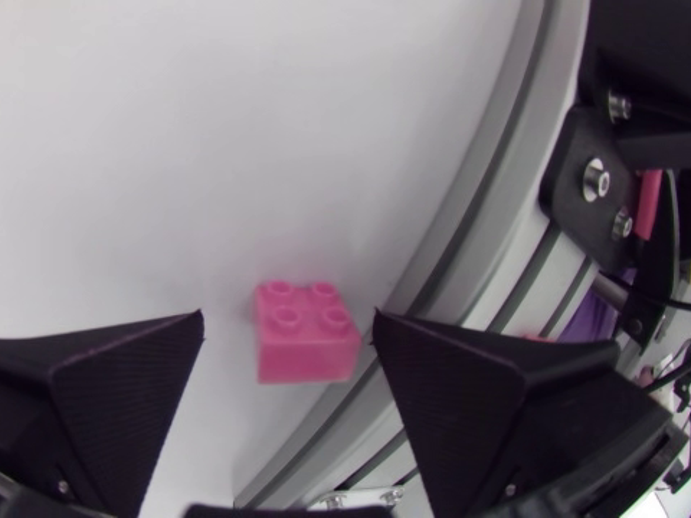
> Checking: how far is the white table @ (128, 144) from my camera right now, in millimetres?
That's 80 millimetres.
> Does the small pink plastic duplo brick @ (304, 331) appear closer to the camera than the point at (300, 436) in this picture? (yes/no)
yes
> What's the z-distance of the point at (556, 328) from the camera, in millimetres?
I'd say 125 millimetres.
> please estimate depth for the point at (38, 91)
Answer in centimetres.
About 5.9 centimetres.
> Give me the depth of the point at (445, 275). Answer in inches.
It's roughly 4.4 inches from the lens.
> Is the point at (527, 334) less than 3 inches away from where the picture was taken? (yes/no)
no
